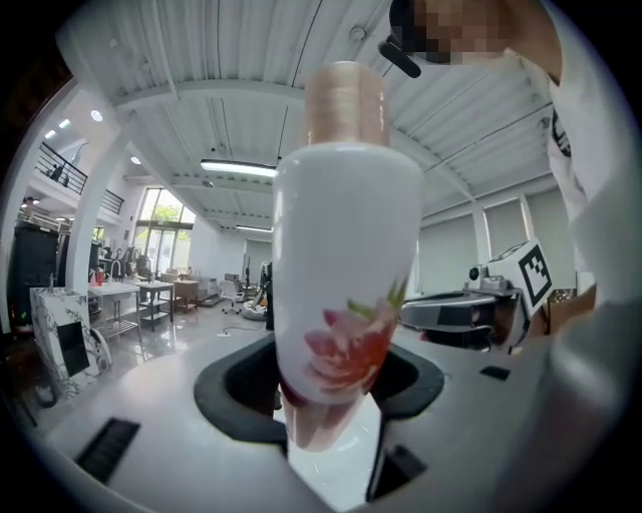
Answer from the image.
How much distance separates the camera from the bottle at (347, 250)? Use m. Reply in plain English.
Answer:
The camera is separated from the bottle at (347, 250) by 0.04 m.
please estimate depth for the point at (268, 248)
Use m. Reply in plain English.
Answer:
Seen from the camera, the point at (268, 248) lies at a depth of 6.11 m.
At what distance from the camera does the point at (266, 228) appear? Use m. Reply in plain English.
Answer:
In this image, the depth of the point at (266, 228) is roughly 4.94 m.
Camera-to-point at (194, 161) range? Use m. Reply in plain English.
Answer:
The point at (194, 161) lies at roughly 1.99 m from the camera.
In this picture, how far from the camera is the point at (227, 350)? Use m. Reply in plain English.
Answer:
Relative to the camera, the point at (227, 350) sits at a depth of 1.80 m.
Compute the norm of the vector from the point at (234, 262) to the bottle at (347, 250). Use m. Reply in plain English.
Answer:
Straight-line distance, the point at (234, 262) to the bottle at (347, 250): 6.29 m.
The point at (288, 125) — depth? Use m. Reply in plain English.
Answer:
Relative to the camera, the point at (288, 125) sits at a depth of 1.56 m.
